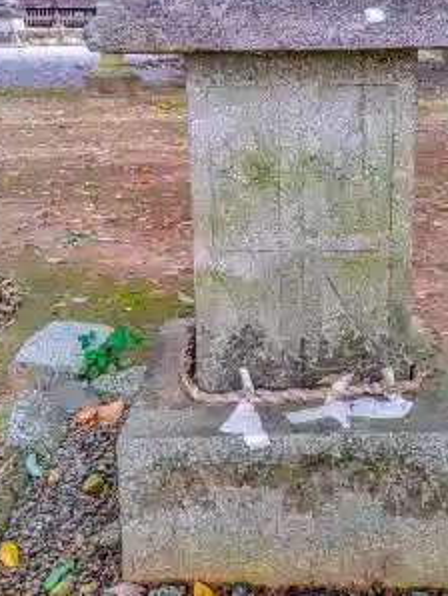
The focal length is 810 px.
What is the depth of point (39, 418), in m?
2.870
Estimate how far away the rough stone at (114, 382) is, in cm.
320.5
